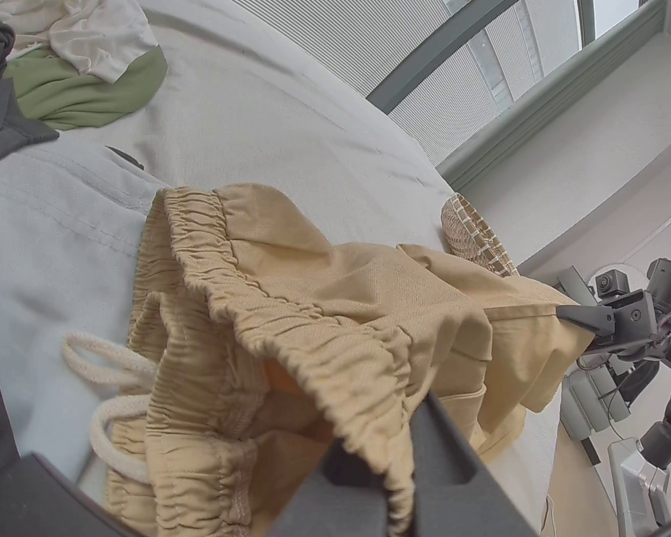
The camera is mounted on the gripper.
In three-dimensional space, how far apart are pixel (486, 451) and pixel (339, 168)?
Answer:
About 41.7 cm.
Find the depth of pixel (460, 161).
Answer:
About 165.9 cm.
Need depth of pixel (269, 103) from the camera.
Answer:
About 35.3 cm.
Who is nearer to the camera, pixel (519, 59) or pixel (339, 168)?
Answer:
Pixel (339, 168).
Pixel (486, 451) or pixel (595, 36): which one is farther away from the camera?
Answer:
Pixel (595, 36).
In this photo, does pixel (571, 289) lie less than 100 cm from the point the shot was taken from? Write 1 for yes and 0 for no.
Answer:
0
